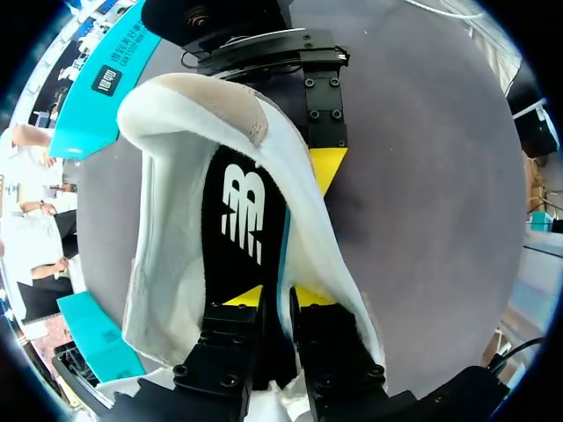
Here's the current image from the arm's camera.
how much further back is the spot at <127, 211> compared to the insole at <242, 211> 3.5 inches
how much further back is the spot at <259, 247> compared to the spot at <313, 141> 0.9 inches
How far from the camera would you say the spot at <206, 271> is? 4.8 inches
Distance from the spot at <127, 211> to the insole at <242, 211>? 8.6 inches
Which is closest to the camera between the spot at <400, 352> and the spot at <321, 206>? the spot at <321, 206>
